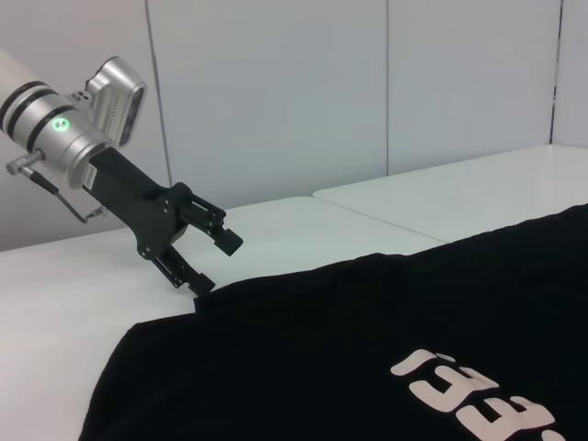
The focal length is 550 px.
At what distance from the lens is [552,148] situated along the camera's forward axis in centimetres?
115.7

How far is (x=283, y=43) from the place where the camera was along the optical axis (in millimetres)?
836

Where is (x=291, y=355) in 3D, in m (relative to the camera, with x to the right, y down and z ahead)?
(-0.006, 0.097, 0.404)

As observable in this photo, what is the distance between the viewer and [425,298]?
487 mm

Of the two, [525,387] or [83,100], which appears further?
[83,100]

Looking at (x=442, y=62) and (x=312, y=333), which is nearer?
(x=312, y=333)

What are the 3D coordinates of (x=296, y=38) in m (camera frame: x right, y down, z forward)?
(-0.006, -0.277, 0.844)

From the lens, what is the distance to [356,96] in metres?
0.93

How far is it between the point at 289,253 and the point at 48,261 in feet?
0.90

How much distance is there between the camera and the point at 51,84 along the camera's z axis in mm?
705

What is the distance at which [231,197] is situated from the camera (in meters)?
0.87

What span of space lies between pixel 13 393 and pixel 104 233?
1.224 feet

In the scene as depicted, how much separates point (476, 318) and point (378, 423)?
16.2 centimetres

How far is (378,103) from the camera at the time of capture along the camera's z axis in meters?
0.95

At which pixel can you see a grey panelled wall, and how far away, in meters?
(303, 83), 0.872 meters

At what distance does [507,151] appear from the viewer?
113.9 centimetres

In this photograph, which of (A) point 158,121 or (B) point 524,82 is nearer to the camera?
(A) point 158,121

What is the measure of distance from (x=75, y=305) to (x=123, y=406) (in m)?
0.19
